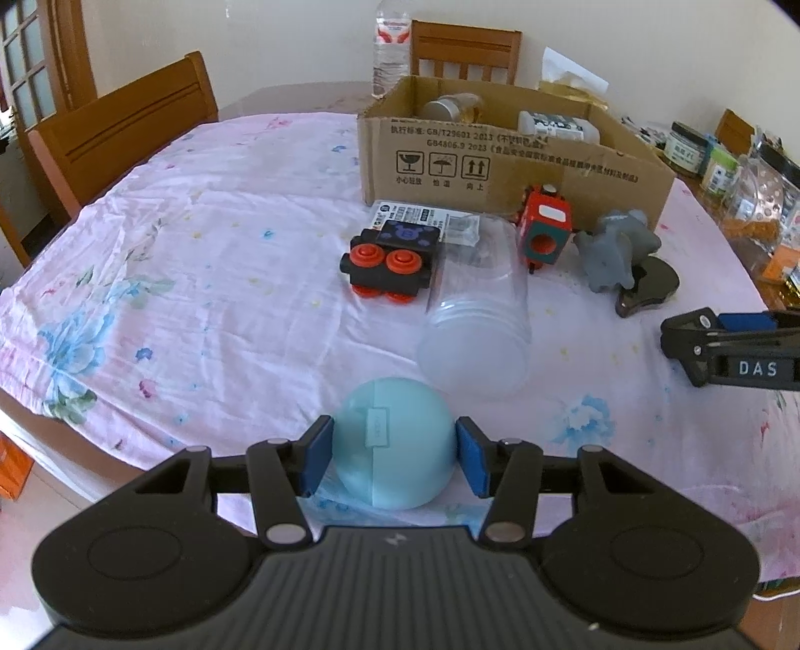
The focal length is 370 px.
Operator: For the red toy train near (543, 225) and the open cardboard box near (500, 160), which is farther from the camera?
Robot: open cardboard box
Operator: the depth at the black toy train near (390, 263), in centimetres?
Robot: 20.0
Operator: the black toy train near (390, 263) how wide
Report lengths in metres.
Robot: 0.051
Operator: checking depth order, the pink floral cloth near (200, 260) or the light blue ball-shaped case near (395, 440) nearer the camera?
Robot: light blue ball-shaped case
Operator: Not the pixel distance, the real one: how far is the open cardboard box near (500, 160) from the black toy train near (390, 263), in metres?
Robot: 0.122
